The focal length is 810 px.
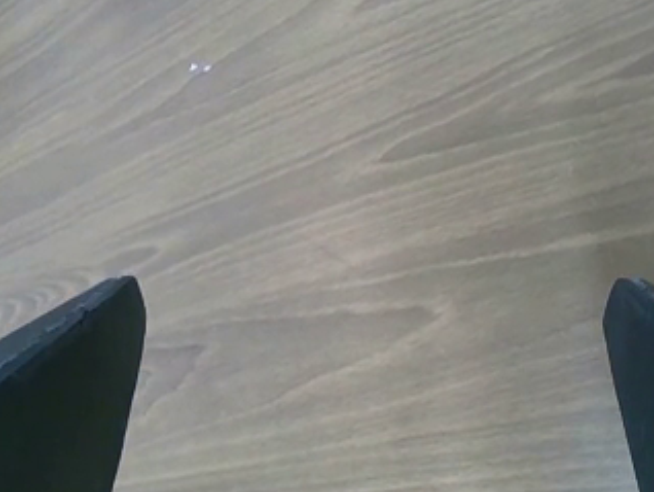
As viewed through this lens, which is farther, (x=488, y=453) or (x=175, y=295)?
(x=175, y=295)

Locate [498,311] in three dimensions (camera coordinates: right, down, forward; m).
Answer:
(0.068, 0.026, 0.316)

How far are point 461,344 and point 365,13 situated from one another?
170 millimetres

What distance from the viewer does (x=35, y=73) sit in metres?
0.557

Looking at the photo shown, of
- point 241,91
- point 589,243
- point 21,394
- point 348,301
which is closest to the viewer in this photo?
point 21,394

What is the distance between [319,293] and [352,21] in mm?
133

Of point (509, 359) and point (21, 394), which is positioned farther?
point (509, 359)

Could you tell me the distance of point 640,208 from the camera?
29.2cm

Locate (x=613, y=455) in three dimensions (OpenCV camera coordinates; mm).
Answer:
(102, 75, 277)

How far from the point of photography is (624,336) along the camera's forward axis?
0.136 m

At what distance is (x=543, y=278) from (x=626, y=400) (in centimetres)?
17.8

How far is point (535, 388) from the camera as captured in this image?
30.0 centimetres

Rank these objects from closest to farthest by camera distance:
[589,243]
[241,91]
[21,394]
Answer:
1. [21,394]
2. [589,243]
3. [241,91]

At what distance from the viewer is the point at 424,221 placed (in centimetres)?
34.7

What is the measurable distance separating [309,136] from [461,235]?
0.335 ft

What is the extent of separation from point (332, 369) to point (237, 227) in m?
0.096

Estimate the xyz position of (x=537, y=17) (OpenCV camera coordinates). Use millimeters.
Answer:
(88, -95, 336)

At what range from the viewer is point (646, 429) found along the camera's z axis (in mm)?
124

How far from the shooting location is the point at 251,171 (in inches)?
16.33

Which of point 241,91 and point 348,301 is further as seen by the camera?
point 241,91

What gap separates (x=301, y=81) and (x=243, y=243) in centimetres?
8.6

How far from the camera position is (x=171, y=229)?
1.447 feet

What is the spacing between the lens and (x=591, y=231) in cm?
30.1
